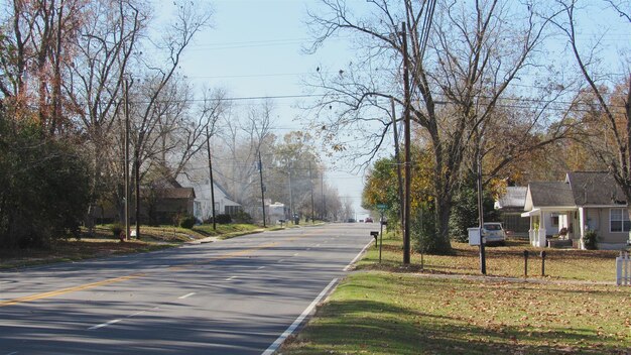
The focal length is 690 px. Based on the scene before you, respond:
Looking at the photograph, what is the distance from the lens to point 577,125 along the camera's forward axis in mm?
37219

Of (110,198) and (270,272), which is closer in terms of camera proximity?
(270,272)

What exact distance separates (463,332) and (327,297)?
6210mm

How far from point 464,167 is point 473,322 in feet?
82.1

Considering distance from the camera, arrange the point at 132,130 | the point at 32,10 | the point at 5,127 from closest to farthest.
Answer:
the point at 5,127 → the point at 32,10 → the point at 132,130

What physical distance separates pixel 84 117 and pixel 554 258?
3127 cm

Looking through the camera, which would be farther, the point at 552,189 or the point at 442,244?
the point at 552,189

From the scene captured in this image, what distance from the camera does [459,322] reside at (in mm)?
13367

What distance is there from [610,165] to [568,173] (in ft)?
36.2

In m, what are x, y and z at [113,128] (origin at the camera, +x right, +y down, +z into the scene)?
(-15.55, -3.76, 52.91)

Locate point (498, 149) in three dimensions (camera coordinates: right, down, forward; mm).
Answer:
(10138, -1536, 38094)

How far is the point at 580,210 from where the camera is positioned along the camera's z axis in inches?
1828

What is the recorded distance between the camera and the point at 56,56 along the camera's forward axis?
139 ft

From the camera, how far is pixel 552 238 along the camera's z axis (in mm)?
50750

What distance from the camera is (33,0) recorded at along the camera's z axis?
138 feet

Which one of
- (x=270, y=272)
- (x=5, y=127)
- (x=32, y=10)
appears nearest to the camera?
(x=270, y=272)

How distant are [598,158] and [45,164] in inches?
1241

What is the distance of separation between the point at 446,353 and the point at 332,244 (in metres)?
35.7

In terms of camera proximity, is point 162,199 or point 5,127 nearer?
point 5,127

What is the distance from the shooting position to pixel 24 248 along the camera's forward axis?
35.3m

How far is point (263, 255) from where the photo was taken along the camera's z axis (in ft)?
112

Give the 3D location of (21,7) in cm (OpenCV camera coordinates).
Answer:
(-1795, -1038, 4200)

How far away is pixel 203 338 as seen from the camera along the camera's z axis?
11414mm
